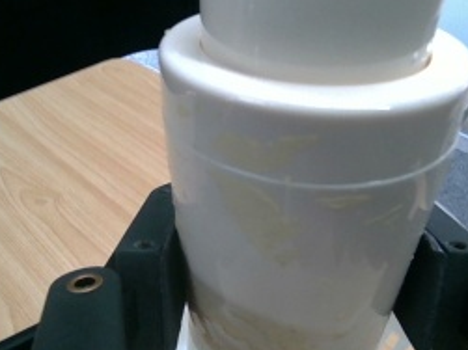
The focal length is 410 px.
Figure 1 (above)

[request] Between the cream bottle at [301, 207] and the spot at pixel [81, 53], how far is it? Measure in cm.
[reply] It comes to 140.1 centimetres.
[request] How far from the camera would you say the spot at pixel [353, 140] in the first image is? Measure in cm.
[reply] Looks like 4.9 centimetres.
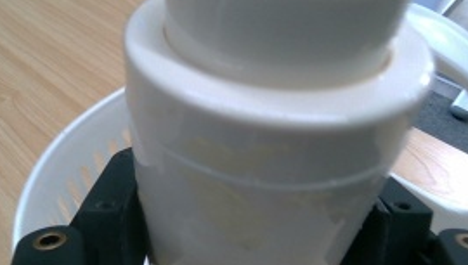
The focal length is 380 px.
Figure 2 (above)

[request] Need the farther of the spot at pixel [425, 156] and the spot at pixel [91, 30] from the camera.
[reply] The spot at pixel [91, 30] lies farther out.
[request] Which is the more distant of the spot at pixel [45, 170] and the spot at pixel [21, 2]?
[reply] The spot at pixel [21, 2] lies farther out.
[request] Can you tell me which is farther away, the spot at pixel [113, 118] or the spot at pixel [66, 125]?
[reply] The spot at pixel [66, 125] is further away.
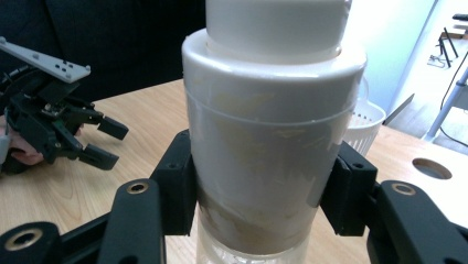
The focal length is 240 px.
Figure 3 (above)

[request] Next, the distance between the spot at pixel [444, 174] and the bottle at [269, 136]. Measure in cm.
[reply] Somewhere around 44.0 centimetres.
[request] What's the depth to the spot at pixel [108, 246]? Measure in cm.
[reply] 4.7 centimetres, roughly.
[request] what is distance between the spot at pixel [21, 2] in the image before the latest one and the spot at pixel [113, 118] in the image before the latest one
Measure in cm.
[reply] Just about 32.7 centimetres.
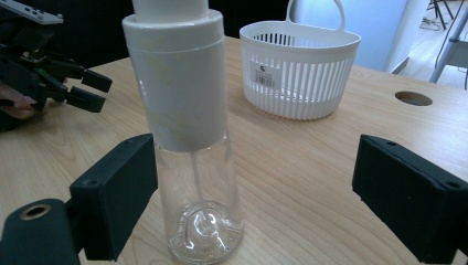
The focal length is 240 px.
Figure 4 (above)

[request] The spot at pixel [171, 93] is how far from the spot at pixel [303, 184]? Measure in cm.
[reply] It's about 17.9 centimetres.
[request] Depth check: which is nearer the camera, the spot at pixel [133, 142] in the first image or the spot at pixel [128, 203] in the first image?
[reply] I'd say the spot at pixel [128, 203] in the first image.
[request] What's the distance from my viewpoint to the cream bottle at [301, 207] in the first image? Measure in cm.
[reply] Roughly 5.5 centimetres from the viewpoint.
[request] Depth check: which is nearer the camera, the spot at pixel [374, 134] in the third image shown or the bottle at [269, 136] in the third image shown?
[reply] I'd say the bottle at [269, 136] in the third image shown.
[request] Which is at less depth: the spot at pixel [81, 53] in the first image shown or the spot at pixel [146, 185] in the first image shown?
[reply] Closer: the spot at pixel [146, 185] in the first image shown
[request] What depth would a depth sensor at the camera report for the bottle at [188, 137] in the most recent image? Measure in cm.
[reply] 12.0 centimetres or so.
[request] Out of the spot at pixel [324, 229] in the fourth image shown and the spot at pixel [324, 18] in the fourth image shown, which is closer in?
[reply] The spot at pixel [324, 229] in the fourth image shown.
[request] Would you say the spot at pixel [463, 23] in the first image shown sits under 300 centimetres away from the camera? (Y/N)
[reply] Y
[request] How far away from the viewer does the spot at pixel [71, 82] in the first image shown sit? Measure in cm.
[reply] Somewhere near 46.9 centimetres.
